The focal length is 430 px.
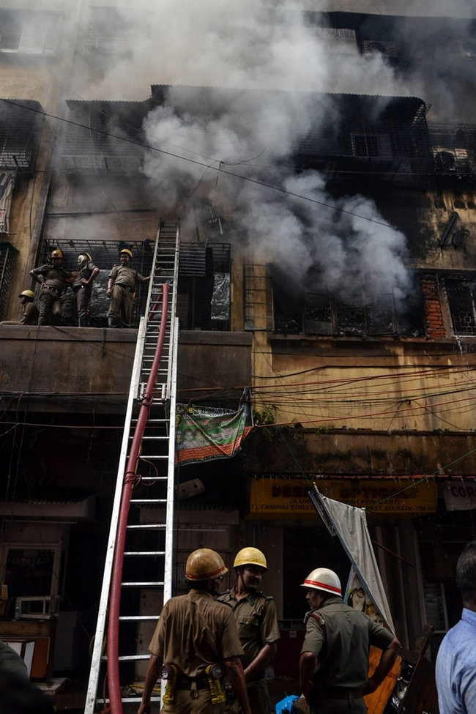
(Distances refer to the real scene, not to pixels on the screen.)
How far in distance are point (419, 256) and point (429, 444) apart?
4.60 m

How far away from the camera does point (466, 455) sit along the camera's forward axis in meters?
7.54

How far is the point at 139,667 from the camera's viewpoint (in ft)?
24.1

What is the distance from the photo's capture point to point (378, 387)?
874 centimetres

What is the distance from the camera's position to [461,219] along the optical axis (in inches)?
416

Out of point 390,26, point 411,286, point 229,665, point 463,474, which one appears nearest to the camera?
point 229,665

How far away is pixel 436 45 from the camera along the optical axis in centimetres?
1355

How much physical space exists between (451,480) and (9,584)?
797 cm

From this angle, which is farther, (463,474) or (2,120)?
(2,120)

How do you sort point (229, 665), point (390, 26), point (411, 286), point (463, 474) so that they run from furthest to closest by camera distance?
1. point (390, 26)
2. point (411, 286)
3. point (463, 474)
4. point (229, 665)

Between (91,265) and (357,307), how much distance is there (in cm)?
571

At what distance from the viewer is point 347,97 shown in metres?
10.8

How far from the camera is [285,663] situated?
7875 millimetres

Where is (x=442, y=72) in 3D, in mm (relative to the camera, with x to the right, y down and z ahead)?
(6246, -8693, 13211)

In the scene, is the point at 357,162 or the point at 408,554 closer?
the point at 408,554

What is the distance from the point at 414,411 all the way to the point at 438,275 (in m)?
3.44

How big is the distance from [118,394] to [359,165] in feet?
25.5

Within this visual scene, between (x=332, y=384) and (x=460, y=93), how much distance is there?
10.5 meters

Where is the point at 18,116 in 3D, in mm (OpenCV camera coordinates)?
(-5652, -6190, 11156)

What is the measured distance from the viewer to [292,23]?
526 inches

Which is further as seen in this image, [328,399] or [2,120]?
[2,120]

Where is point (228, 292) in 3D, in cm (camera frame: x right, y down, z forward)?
(-22, -142, 951)

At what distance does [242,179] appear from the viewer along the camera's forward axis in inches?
412
